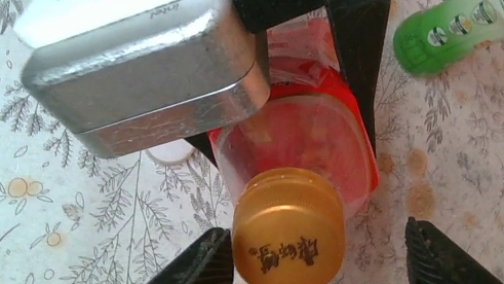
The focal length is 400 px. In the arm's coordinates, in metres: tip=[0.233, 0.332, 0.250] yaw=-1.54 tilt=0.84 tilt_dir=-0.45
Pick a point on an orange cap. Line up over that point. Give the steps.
Orange cap: pixel (286, 233)
Going straight down, the gripper lands at: (317, 241)
Gap right in the picture ≈ -0.007 m
Gap up in the picture ≈ 0.002 m
Picture right, in the arm's axes = (cos(yaw), sin(yaw)) = (cos(-1.54), sin(-1.54)) = (0.031, -1.000)
Picture up, in the arm's axes = (-sin(yaw), cos(yaw)) = (1.000, 0.031)
Move = gap right * picture right + gap up * picture up = -0.007 * (0.031, -1.000) + 0.002 * (1.000, 0.031) = (0.002, 0.007) m
Goal = tip + move = (0.233, 0.332) + (0.002, 0.007) = (0.235, 0.339) m
Distance to move = sqrt(0.002^2 + 0.007^2) = 0.007 m
Already lined up (within 0.02 m)? 0.007 < 0.02, so yes
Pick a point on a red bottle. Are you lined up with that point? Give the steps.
Red bottle: pixel (300, 135)
Going straight down, the gripper lands at: (317, 241)
Gap right in the picture ≈ 0.007 m, after correcting for the viewing angle (in raw pixels, the point is left of the landing spot)
Gap up in the picture ≈ 0.031 m
Picture right, in the arm's axes = (cos(yaw), sin(yaw)) = (cos(-1.54), sin(-1.54)) = (0.031, -1.000)
Picture up, in the arm's axes = (-sin(yaw), cos(yaw)) = (1.000, 0.031)
Move = gap right * picture right + gap up * picture up = 0.007 * (0.031, -1.000) + 0.031 * (1.000, 0.031) = (0.031, -0.006) m
Goal = tip + move = (0.233, 0.332) + (0.031, -0.006) = (0.264, 0.326) m
Distance to move = sqrt(0.031^2 + (-0.006)^2) = 0.032 m
Lined up (within 0.02 m)? 0.032 >= 0.02, so no
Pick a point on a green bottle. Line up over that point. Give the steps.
Green bottle: pixel (495, 6)
Going straight down, the gripper lands at: (317, 241)
Gap right in the picture ≈ 0.207 m
Gap up in the picture ≈ 0.158 m
Picture right, in the arm's axes = (cos(yaw), sin(yaw)) = (cos(-1.54), sin(-1.54)) = (0.031, -1.000)
Picture up, in the arm's axes = (-sin(yaw), cos(yaw)) = (1.000, 0.031)
Move = gap right * picture right + gap up * picture up = 0.207 * (0.031, -1.000) + 0.158 * (1.000, 0.031) = (0.164, -0.202) m
Goal = tip + move = (0.233, 0.332) + (0.164, -0.202) = (0.397, 0.130) m
Distance to move = sqrt(0.164^2 + (-0.202)^2) = 0.260 m
Already lined up (within 0.02 m)? 0.260 >= 0.02, so no
